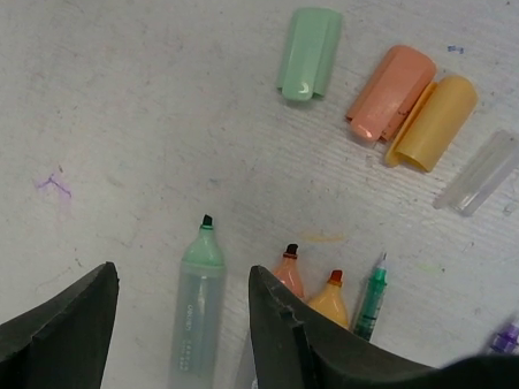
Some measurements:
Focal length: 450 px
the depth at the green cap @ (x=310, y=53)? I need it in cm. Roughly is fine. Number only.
21

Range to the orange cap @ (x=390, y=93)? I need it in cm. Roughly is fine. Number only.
20

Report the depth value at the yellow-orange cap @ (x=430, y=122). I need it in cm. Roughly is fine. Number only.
19

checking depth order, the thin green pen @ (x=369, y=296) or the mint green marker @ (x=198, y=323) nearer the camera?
thin green pen

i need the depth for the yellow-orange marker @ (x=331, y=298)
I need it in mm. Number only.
219

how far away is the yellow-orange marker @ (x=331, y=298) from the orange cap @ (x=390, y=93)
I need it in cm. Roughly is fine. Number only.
10

